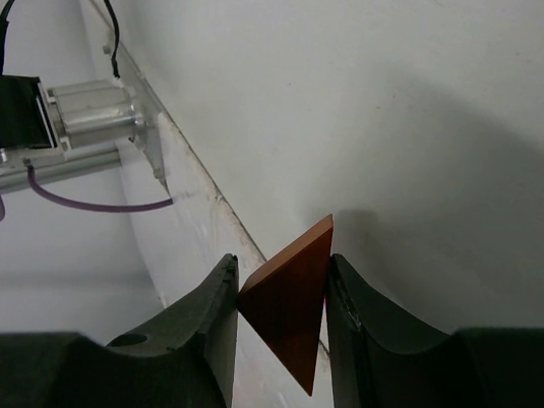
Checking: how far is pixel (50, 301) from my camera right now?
36.7 inches
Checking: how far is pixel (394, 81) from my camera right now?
4.4 inches
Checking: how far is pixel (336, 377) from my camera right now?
4.4 inches
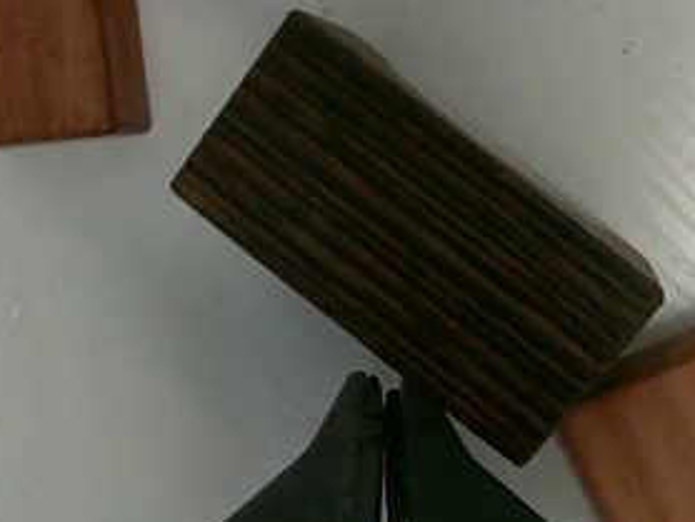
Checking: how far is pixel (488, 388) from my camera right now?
4.9 inches
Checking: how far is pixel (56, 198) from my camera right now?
6.5 inches
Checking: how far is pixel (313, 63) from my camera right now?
4.9 inches
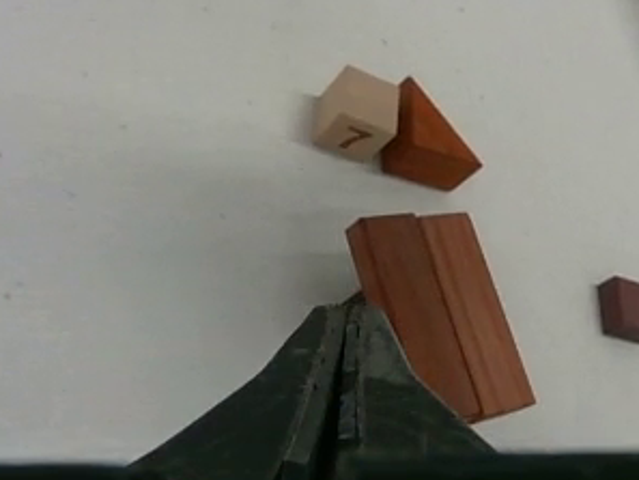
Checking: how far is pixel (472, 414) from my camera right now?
12.8 inches
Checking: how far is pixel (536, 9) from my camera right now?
21.1 inches
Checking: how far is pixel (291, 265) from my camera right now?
14.5 inches
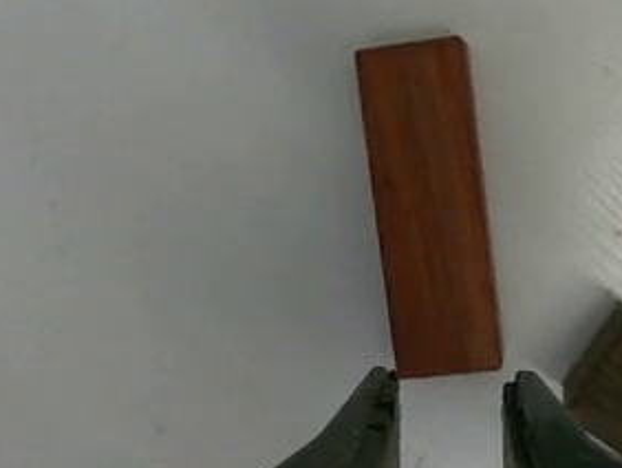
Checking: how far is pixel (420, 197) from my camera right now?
8.9 inches
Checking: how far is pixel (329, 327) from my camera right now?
9.9 inches
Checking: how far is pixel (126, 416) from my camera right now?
10.7 inches
